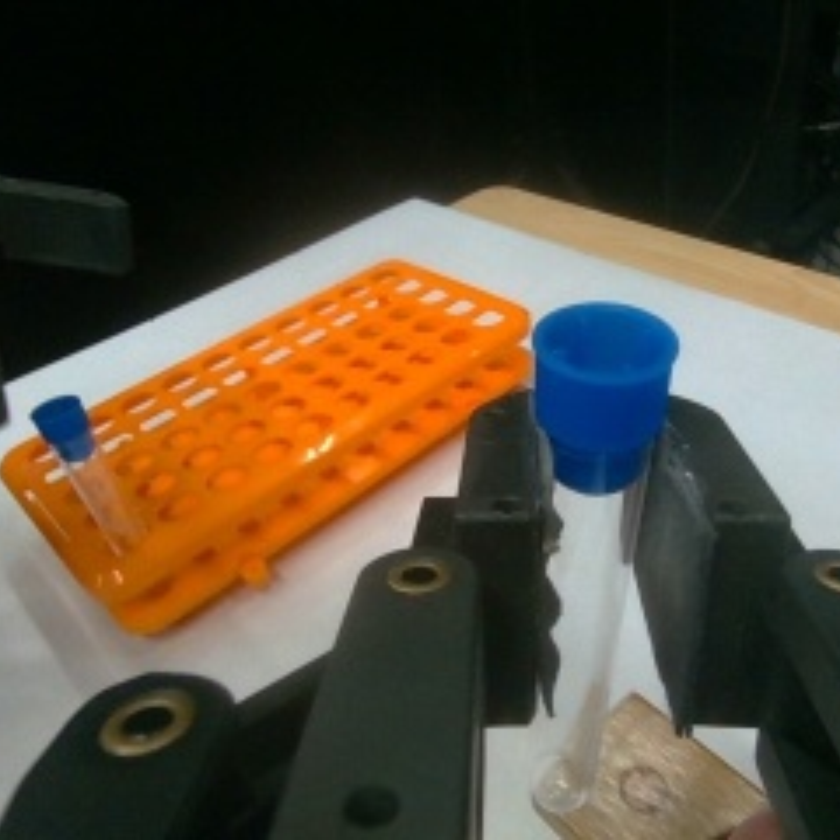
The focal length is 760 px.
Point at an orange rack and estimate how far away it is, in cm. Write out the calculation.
Pixel: (260, 432)
Edge pixels: (60, 559), (524, 314)
Size in pixels = √((524 − 60)² + (559 − 314)²) = 525 px
Real size ≈ 23.7 cm
Distance = focal length × real size ÷ size in pixels = 760 × 23.7 ÷ 525 = 34.3 cm
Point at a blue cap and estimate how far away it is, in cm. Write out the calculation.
Pixel: (603, 344)
Edge pixels: (605, 302), (605, 491)
Size in pixels = 491 − 302 = 189 px
Real size ≈ 2.0 cm
Distance = focal length × real size ÷ size in pixels = 760 × 2.0 ÷ 189 = 8.0 cm
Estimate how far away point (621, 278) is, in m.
0.519
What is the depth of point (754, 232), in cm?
165.2
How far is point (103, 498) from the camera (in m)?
0.281
